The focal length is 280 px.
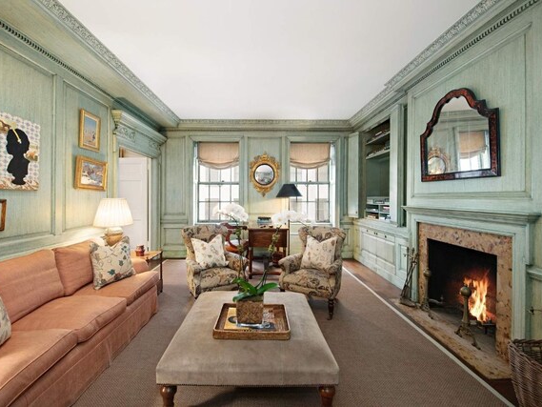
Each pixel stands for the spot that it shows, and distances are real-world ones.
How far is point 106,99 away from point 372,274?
484 centimetres

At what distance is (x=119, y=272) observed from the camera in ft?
8.98

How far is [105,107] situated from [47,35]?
1348 millimetres

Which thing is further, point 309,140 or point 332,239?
point 309,140

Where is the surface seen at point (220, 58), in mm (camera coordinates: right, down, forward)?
(-573, -1632, 3113)

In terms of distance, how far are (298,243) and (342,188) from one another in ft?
4.86

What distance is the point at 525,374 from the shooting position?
5.29 ft

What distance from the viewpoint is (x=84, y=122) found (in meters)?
3.23

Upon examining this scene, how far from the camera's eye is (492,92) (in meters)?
2.47

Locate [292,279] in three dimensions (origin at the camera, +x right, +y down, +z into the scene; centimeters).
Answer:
(25, 88, 320)

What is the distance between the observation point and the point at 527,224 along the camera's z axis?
2111 millimetres

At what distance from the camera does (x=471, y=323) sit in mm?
2823

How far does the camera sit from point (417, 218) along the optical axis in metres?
3.49

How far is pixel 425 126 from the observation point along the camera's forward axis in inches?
133

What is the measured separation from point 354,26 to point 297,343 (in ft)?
8.83

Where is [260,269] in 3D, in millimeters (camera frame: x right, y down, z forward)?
(-197, 1196, 5043)

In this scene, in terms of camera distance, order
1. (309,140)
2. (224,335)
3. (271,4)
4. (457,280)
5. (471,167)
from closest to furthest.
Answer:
(224,335)
(271,4)
(471,167)
(457,280)
(309,140)

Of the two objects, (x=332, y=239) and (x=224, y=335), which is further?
(x=332, y=239)

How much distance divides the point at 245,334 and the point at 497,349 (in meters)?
2.17

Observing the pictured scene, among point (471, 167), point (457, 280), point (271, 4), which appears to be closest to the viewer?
point (271, 4)

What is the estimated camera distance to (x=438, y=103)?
10.0 feet

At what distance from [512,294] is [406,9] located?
2.46 metres

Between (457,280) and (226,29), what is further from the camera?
(457,280)
